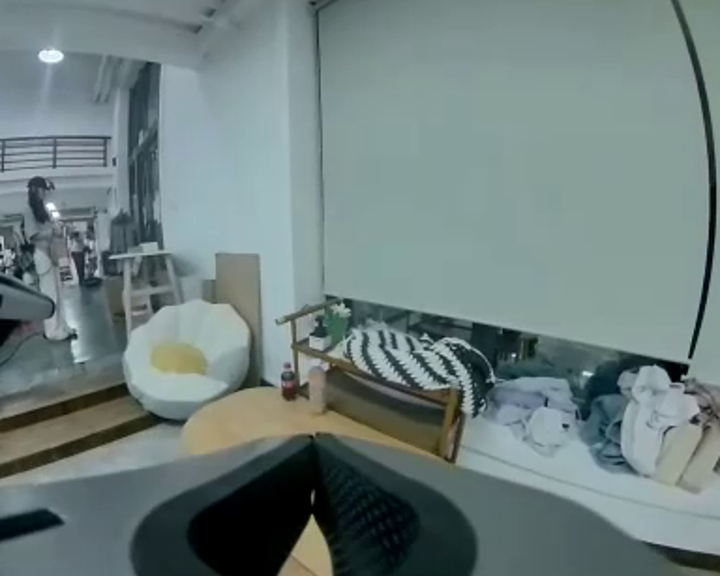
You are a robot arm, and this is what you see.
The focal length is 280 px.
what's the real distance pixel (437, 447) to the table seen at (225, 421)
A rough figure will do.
77 centimetres.
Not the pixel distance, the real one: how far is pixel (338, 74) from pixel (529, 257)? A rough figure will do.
137 centimetres.
